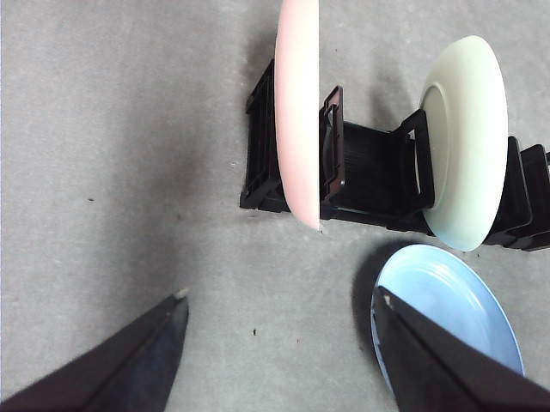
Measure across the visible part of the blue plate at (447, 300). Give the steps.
Actual size ~ 15.8 cm
Edges: (392, 255), (514, 334)
Apparent size = sqrt((514 - 392)**2 + (334 - 255)**2) = 145 px
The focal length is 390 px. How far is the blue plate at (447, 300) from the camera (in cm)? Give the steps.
Distance from the camera = focal length * actual size / apparent size = 390 * 15.8 / 145 = 42.5 cm
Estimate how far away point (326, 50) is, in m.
0.495
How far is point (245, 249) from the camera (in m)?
0.373
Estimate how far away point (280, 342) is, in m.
0.358
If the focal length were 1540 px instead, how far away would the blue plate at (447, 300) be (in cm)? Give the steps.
Distance from the camera = focal length * actual size / apparent size = 1540 * 15.8 / 145 = 167.8 cm
